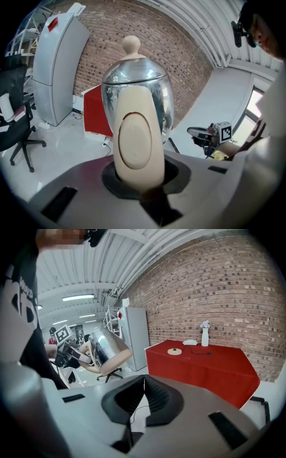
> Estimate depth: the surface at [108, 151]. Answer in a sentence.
The surface at [108, 151] has a depth from the camera of 86.9 centimeters.
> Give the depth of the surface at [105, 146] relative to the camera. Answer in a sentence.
In this image, the depth of the surface at [105, 146] is roughly 90.2 centimeters.
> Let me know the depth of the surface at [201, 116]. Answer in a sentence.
The camera is separated from the surface at [201, 116] by 137.9 centimeters.
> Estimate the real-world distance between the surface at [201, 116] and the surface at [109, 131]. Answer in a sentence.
The distance of the surface at [201, 116] from the surface at [109, 131] is about 196.1 centimeters.
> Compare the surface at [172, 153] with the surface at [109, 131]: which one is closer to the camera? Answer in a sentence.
Of the surface at [172, 153] and the surface at [109, 131], the shallower in depth is the surface at [172, 153].
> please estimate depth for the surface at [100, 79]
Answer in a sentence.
In this image, the depth of the surface at [100, 79] is roughly 95.5 centimeters.
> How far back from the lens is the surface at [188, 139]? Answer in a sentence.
The estimated depth of the surface at [188, 139] from the camera is 149.7 centimeters.
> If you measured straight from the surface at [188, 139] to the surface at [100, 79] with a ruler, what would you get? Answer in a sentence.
The segment joining the surface at [188, 139] and the surface at [100, 79] has a length of 233.3 centimeters.
